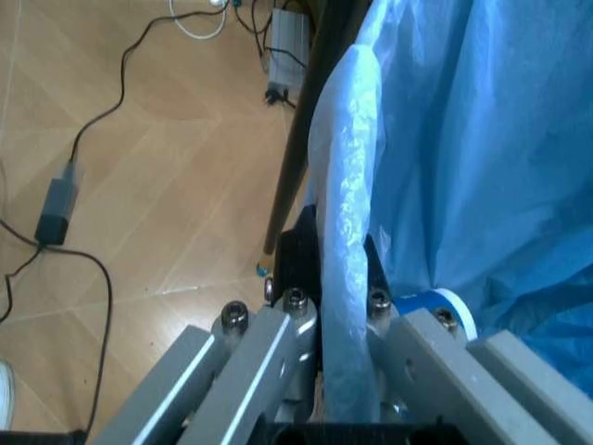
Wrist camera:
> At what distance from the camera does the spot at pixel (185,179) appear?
87.1 cm.
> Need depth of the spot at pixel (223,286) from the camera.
80.2 cm.
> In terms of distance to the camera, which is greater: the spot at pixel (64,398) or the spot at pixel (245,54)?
The spot at pixel (245,54).
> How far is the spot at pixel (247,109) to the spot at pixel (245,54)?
17.8 cm.
